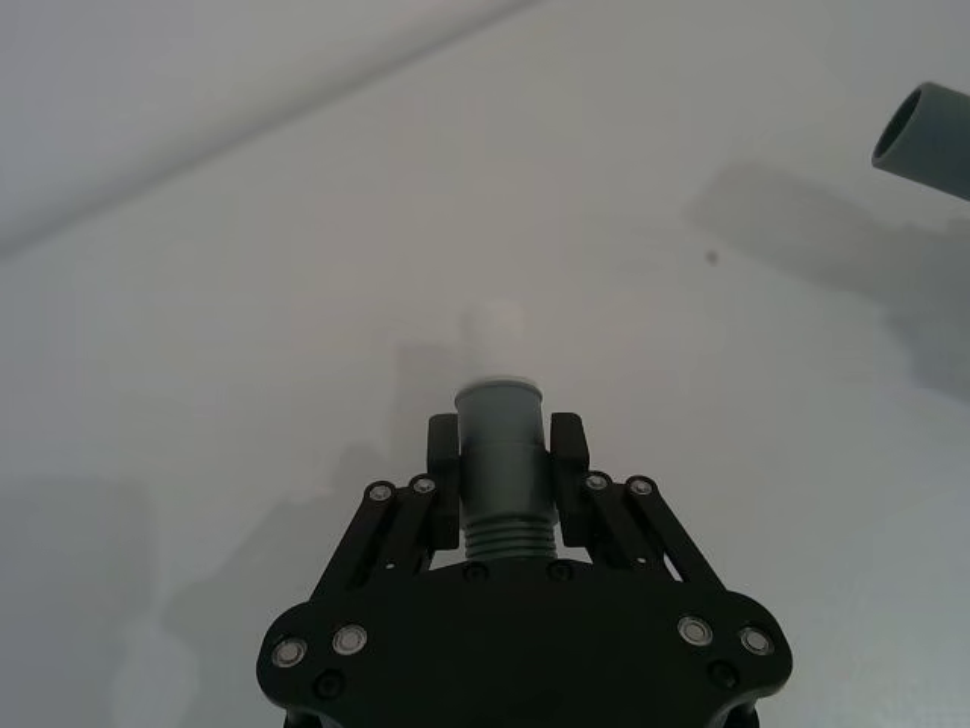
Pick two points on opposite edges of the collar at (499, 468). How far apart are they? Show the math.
True span ~ 2.3 cm
Edge pixels: (461, 471), (545, 465)
Apparent span = sqrt((545 - 461)**2 + (471 - 465)**2) = 84 px
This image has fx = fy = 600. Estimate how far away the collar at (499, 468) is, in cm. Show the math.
Distance = focal length * true span / apparent span = 600 * 2.3 / 84 = 16.4 cm
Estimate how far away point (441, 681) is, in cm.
9.1
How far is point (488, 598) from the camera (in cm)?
10.5
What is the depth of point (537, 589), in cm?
10.7
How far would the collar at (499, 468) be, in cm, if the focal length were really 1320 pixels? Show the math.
Distance = focal length * true span / apparent span = 1320 * 2.3 / 84 = 36.1 cm
